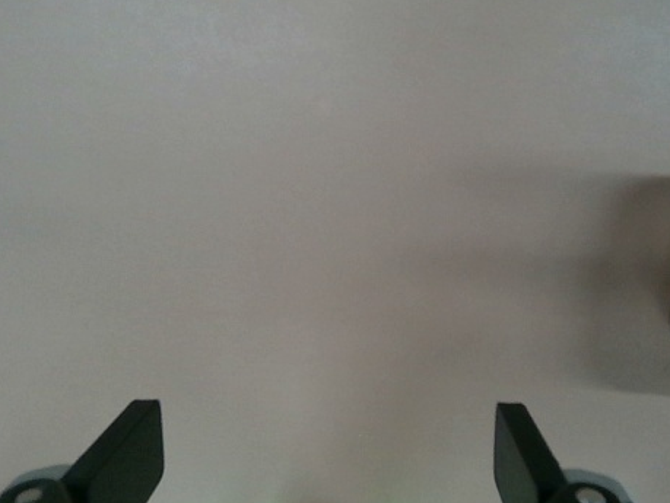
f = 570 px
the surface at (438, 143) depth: 59.2 cm.
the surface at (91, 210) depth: 64.5 cm.
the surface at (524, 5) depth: 54.5 cm.
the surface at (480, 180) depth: 59.9 cm.
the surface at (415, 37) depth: 56.3 cm.
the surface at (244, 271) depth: 65.1 cm.
